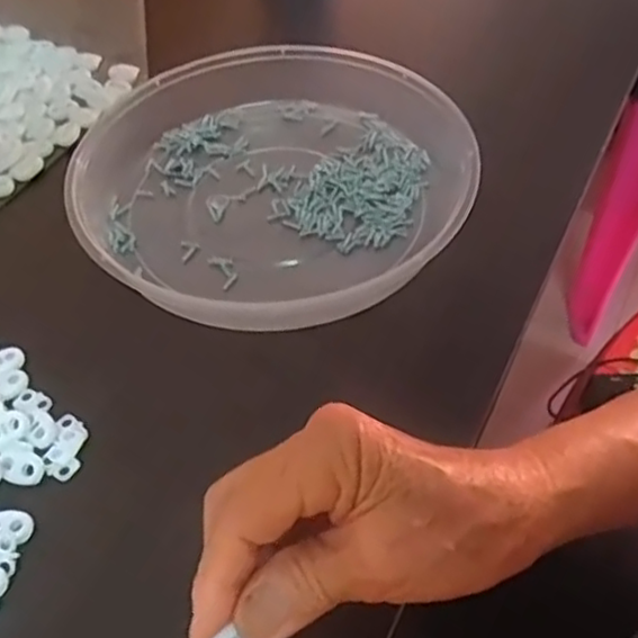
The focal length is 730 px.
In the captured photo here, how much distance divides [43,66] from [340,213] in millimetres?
280

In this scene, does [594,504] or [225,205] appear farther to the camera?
[225,205]

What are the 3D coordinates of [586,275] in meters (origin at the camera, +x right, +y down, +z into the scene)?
(0.460, -0.075, 1.260)

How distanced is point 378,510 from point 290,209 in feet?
0.848

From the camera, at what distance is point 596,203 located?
1203mm

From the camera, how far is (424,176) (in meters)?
0.458

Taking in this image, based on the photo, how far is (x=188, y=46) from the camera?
74.9 centimetres

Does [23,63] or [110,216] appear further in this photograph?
[23,63]

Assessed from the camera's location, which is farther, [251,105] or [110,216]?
[251,105]

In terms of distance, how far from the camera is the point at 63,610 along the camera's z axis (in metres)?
0.303

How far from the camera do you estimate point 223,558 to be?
0.755 ft

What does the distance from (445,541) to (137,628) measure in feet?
0.509

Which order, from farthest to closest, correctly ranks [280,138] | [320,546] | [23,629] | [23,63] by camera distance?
[23,63]
[280,138]
[23,629]
[320,546]

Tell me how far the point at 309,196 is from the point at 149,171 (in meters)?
0.112

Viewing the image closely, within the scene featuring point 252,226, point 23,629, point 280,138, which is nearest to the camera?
point 23,629

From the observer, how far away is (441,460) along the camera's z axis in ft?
0.781

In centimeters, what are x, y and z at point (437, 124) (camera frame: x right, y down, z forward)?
(7.5, -12.3, 46.3)

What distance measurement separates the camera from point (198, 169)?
0.476 meters

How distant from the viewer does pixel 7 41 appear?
1.905ft

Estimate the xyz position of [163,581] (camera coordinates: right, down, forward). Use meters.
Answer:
(-0.069, 0.116, 0.322)

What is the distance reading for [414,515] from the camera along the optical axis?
224mm

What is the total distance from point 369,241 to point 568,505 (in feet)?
0.721

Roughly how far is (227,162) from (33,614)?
0.296 metres
